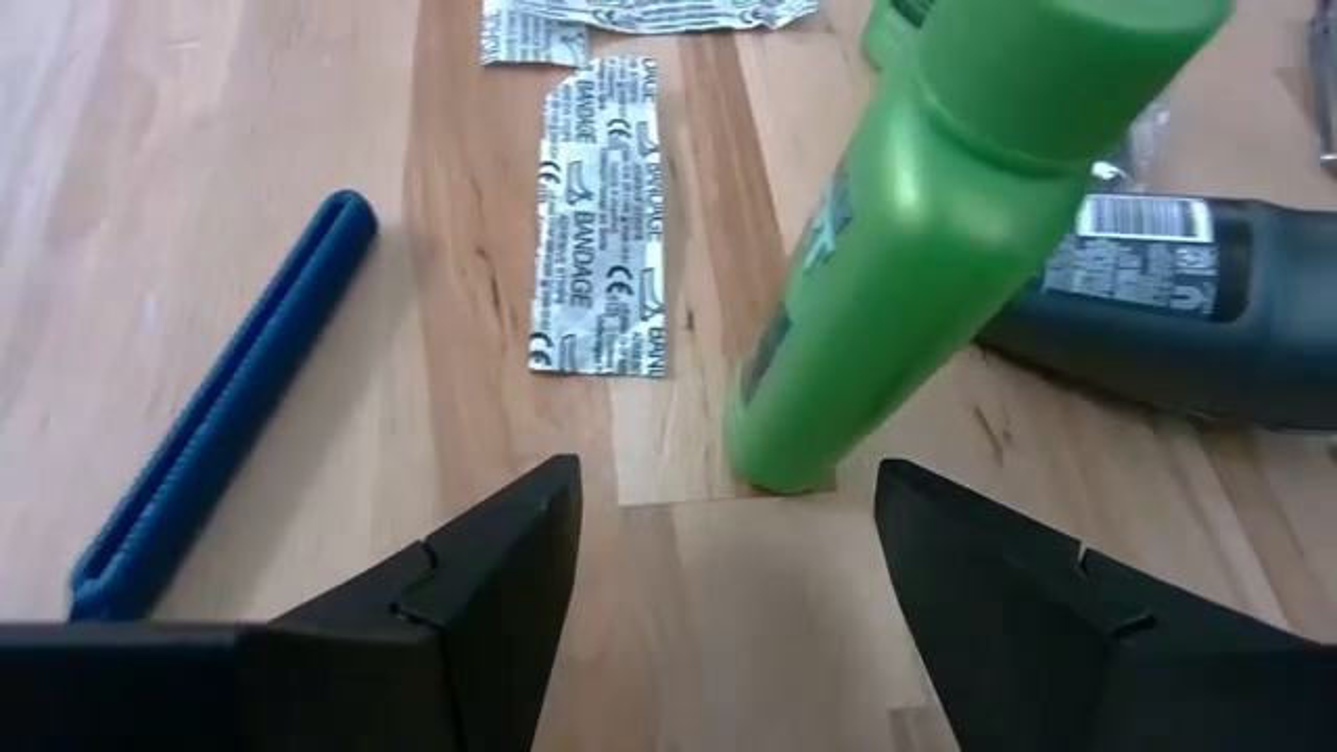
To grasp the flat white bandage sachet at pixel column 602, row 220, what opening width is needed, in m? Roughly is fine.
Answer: 0.03
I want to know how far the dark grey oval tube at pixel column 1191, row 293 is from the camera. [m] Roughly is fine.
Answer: 0.13
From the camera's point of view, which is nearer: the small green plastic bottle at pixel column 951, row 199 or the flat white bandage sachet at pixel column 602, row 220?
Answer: small green plastic bottle
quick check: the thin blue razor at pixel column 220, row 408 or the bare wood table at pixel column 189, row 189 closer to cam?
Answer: thin blue razor
